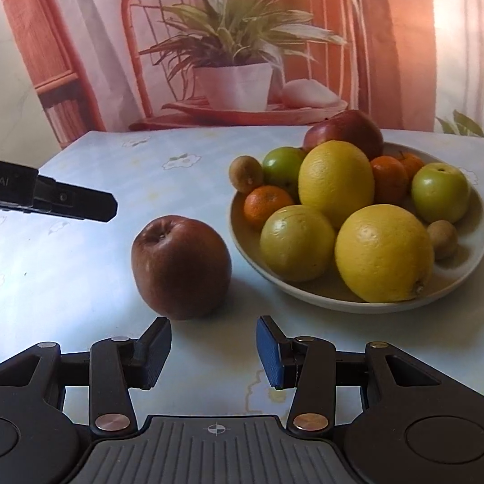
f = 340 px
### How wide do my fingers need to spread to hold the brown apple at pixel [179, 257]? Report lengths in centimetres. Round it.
About 6 cm, judging by the image.

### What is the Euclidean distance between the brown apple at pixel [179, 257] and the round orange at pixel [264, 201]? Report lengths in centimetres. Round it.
It's about 8 cm.

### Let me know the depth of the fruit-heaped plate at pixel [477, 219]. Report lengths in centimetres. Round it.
I'd estimate 18 cm.

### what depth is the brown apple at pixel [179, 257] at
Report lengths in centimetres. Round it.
Estimated at 18 cm.

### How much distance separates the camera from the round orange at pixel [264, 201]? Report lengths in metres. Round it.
About 0.23 m.

